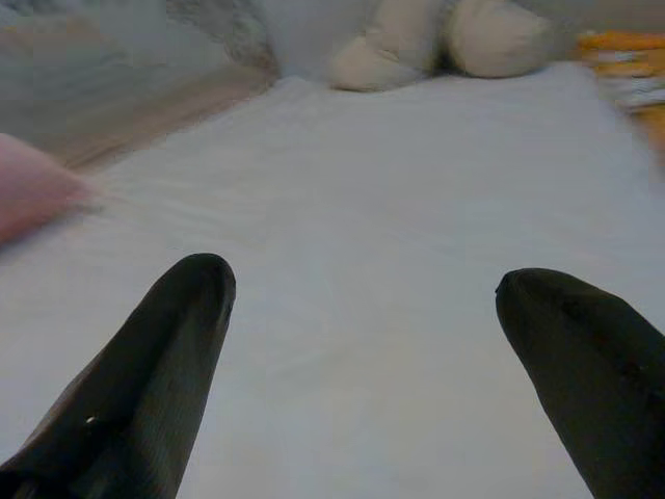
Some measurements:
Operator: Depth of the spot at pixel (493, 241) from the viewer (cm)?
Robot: The depth is 36.1cm.
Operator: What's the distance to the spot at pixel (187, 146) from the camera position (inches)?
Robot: 29.8in.
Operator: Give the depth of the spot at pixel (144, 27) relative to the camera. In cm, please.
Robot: The spot at pixel (144, 27) sits about 85.4cm away.
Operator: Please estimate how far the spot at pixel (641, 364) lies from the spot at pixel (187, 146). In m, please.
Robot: Estimated: 0.785m.
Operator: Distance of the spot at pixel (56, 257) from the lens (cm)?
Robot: About 43.0cm from the camera.
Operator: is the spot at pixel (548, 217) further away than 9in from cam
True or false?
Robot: True
